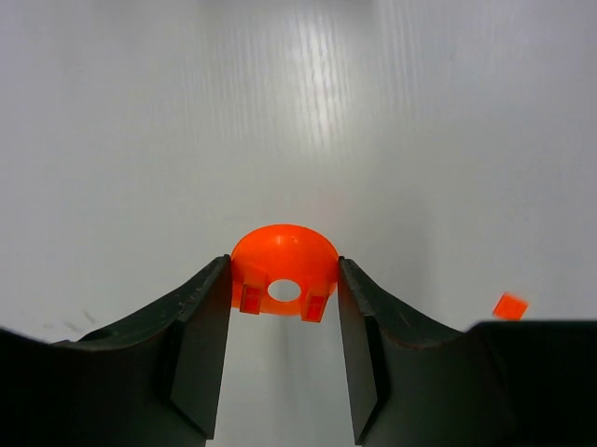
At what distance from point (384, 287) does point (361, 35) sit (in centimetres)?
16.2

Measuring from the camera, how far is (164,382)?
0.074m

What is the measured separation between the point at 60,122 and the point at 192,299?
0.233 metres

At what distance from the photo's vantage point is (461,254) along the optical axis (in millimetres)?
236

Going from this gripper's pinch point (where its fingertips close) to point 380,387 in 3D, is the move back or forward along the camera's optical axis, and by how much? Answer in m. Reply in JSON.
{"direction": "back", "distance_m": 0.077}

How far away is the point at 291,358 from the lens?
261 millimetres

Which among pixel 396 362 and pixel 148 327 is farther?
pixel 148 327

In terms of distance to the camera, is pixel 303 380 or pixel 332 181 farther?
pixel 303 380

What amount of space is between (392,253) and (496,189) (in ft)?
0.250

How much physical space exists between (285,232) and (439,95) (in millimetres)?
153

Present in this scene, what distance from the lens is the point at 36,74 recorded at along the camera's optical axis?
257mm

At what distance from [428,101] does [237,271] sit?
0.164m

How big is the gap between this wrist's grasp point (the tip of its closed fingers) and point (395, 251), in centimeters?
11.4

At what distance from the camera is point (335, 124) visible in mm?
235

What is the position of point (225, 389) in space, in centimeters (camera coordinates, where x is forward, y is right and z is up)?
(27.0, -5.7, -12.3)

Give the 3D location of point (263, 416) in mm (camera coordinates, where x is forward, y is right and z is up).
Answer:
(269, -29, -143)

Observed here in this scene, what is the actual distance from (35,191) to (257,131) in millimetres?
175

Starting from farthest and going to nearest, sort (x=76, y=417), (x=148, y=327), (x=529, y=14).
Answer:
(x=529, y=14), (x=148, y=327), (x=76, y=417)

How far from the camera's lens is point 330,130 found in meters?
0.236

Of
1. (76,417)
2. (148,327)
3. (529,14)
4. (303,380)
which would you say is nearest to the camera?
(76,417)

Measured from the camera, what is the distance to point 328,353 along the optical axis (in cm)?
25.7

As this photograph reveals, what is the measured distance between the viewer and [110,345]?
0.064 m

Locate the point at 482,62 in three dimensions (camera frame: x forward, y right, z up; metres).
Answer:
(0.219, 0.109, 0.098)

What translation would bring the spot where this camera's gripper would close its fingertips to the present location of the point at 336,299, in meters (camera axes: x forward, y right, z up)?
(0.101, 0.030, -0.033)

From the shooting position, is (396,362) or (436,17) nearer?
(396,362)

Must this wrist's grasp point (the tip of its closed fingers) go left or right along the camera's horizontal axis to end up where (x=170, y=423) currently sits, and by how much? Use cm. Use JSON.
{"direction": "left", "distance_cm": 2.1}

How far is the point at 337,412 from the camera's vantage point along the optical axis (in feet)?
0.858
